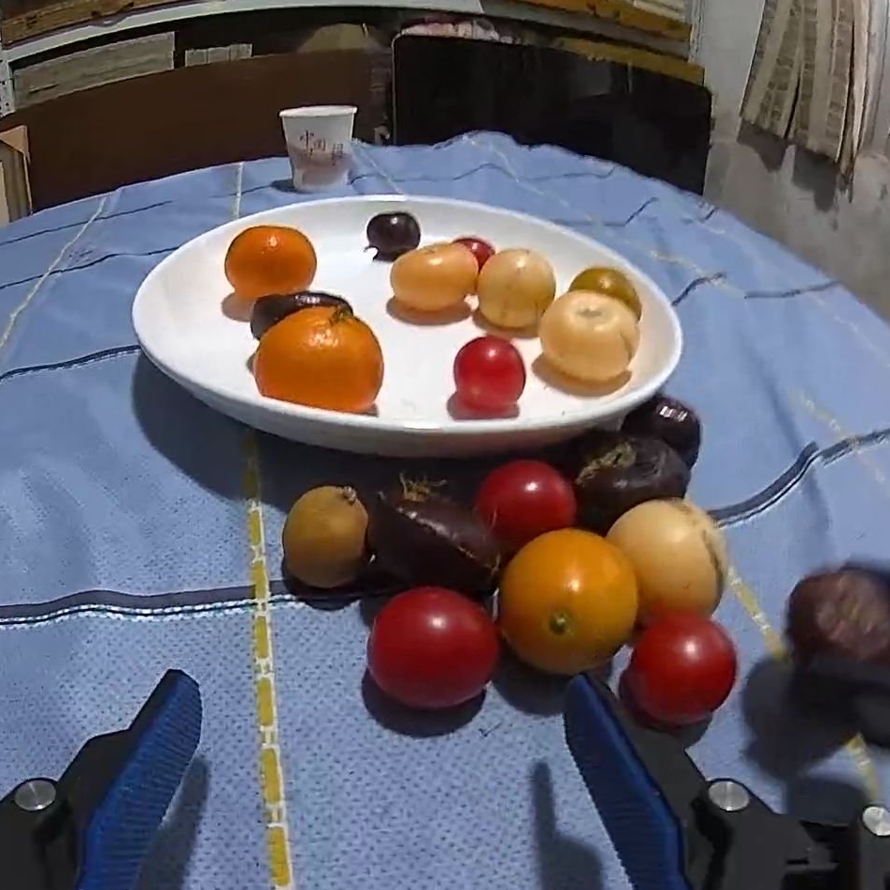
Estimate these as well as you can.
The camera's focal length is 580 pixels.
If a laser dot intended for the orange @ 569,601 fell on the red tomato @ 433,647, would the dot be off to the left or right of where it should be? -> Left
If you number the objects in this photo along a horizontal line so that the orange @ 569,601 gets a smaller number than the red tomato @ 433,647, do you start counting from the right or left? -> Right
